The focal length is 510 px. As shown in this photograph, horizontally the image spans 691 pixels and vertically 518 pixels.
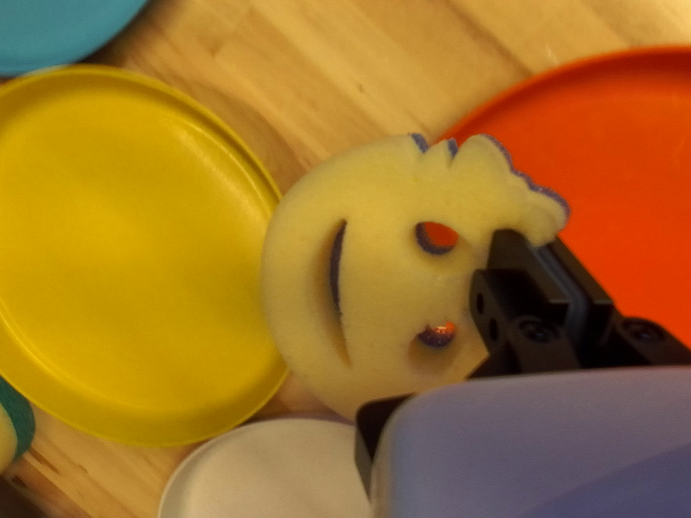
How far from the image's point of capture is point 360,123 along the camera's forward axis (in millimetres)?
276

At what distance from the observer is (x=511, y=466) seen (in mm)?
66

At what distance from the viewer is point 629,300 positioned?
0.277 m

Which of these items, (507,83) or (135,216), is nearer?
(507,83)

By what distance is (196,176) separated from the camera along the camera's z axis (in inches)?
11.72

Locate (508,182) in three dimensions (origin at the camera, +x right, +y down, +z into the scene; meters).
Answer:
(0.046, -0.022, 0.147)

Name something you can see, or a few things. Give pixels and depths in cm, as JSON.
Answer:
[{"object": "red plate", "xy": [674, 192], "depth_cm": 25.7}, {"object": "round yellow sponge", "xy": [381, 274], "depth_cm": 16.3}, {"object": "yellow plate", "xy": [113, 259], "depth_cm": 32.5}]

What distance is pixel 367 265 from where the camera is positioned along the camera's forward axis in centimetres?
16.2

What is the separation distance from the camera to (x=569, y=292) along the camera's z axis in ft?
0.405

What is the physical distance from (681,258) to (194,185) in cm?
26.6

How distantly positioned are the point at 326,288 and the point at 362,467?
8.6 cm

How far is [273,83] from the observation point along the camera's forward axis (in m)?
0.277

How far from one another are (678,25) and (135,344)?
13.83 inches

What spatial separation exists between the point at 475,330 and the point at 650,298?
0.160 meters

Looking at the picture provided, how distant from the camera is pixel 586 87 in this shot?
24.7 cm

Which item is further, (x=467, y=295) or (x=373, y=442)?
(x=467, y=295)

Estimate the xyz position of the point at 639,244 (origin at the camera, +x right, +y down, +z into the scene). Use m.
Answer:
(0.150, -0.007, 0.268)

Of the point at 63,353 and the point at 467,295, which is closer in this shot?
the point at 467,295
